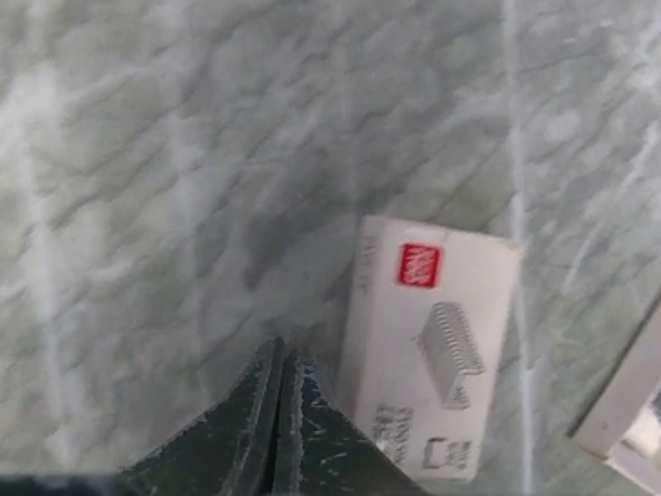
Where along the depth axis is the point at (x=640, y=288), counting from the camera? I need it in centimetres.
18.0 cm.

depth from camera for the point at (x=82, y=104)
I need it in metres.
0.132 m.

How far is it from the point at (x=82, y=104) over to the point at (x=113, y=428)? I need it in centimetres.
6.5 cm.

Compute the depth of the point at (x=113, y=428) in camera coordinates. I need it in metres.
0.144 m.

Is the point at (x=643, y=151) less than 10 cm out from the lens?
No.

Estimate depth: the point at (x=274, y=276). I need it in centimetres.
14.9 cm.

